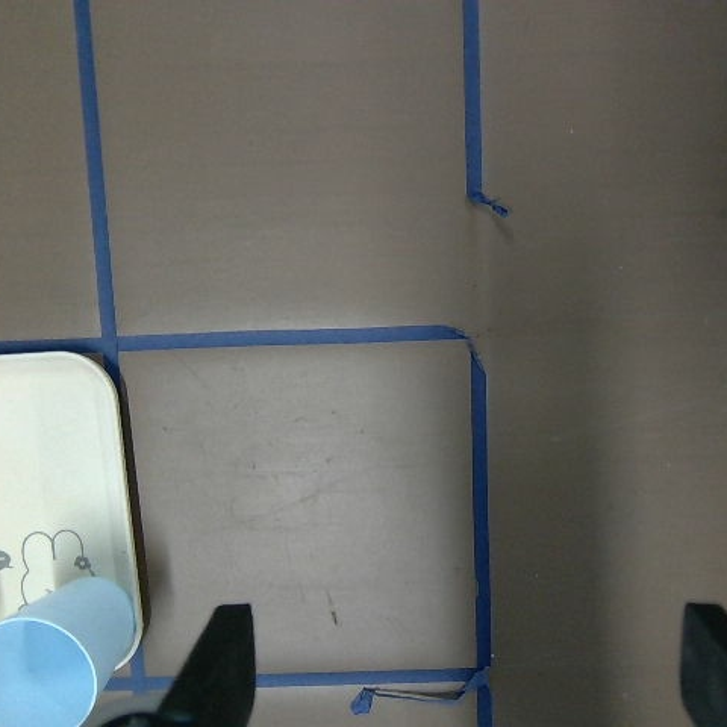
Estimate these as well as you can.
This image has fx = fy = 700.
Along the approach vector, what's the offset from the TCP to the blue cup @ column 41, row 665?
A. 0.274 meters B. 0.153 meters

A

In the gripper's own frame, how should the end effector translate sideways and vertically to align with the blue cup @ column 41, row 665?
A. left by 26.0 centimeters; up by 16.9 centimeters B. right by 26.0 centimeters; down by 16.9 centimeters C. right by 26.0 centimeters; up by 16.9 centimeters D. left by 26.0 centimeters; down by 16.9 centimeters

D

